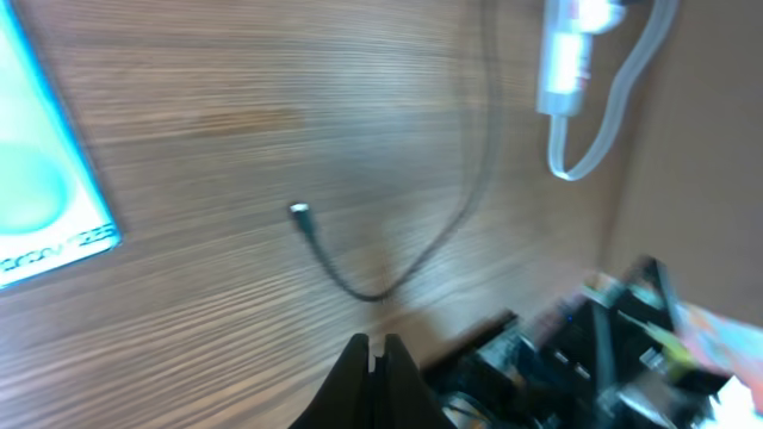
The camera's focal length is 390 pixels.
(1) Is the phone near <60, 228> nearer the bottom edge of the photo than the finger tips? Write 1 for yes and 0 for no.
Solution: 0.
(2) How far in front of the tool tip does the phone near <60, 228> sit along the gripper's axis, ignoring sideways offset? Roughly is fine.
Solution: Around 5 inches.
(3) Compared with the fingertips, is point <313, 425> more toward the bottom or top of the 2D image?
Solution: Bottom.
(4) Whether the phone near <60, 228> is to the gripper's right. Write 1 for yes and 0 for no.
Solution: 0
